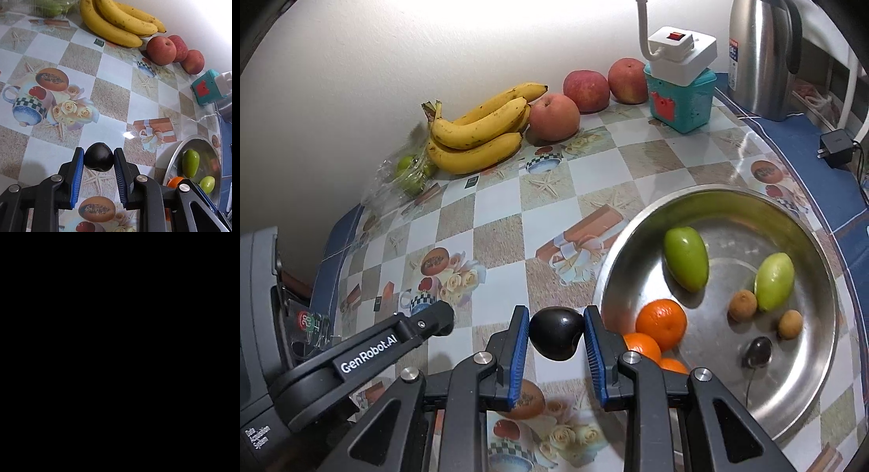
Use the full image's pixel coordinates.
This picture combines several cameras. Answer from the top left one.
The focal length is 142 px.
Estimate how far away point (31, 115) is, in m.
0.177
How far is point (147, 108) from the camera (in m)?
0.245
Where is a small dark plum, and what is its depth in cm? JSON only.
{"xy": [99, 157], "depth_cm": 11.3}
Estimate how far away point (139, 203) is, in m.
0.060
